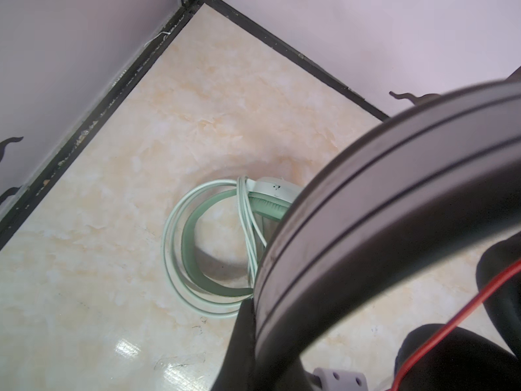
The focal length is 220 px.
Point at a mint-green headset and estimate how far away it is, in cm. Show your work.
Location: (265, 196)
Edges: (187, 305), (246, 177)
Size in the image = sqrt((246 - 187)^2 + (305 - 177)^2) = 141 px
True size: about 19.9 cm
Distance from the camera = focal length * true size / size in the image = 220 * 19.9 / 141 = 31.0 cm
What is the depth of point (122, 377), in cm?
29.9
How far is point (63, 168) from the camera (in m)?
0.341
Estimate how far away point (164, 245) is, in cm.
32.2
